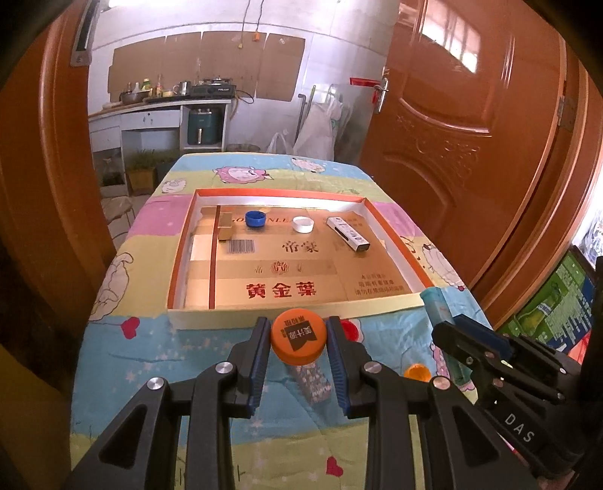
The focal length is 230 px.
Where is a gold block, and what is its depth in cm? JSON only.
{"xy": [225, 226], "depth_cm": 27.7}
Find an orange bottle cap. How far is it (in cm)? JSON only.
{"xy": [298, 342], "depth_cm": 10.9}
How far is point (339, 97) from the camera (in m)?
1.696
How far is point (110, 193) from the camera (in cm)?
140.4
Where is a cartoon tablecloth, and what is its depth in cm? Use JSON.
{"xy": [151, 369], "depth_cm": 15.5}
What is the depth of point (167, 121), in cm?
118.9
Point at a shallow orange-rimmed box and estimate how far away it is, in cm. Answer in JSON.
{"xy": [251, 267], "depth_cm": 26.6}
